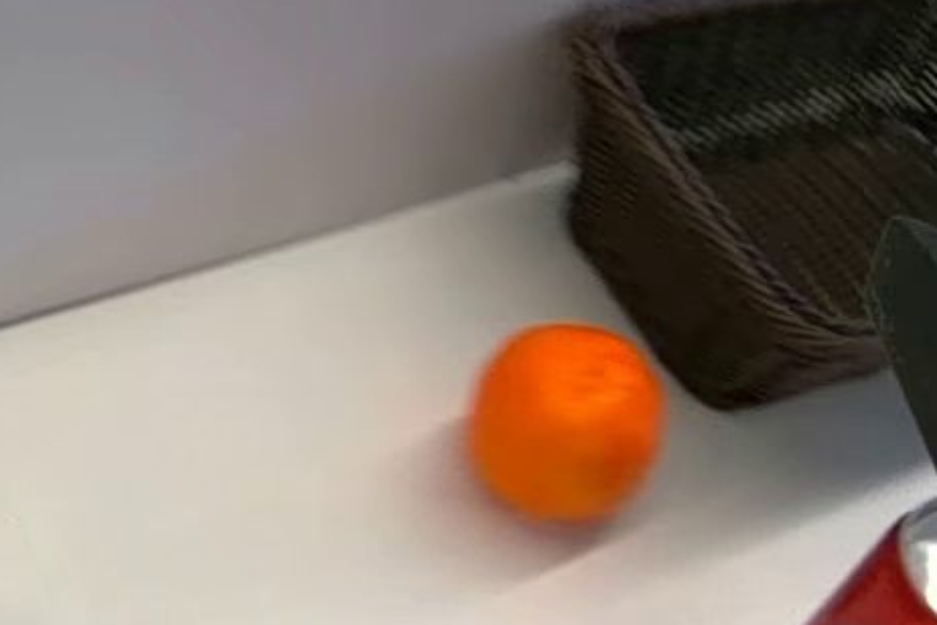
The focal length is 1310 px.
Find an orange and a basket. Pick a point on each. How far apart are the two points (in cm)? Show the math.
Orange: pixel (564, 414), depth ≈ 48.6 cm
Basket: pixel (816, 104), depth ≈ 69.2 cm
Difference in the image plane ≈ 23.1 cm
Depth difference = 69.2 - 48.6 = 20.6 cm
Straight-line distance = √(difference in the image plane² + depth difference²) = √(23.1² + 20.6²) = 31.0 cm
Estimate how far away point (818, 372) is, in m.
0.52
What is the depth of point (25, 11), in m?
0.44
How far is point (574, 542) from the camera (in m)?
0.53
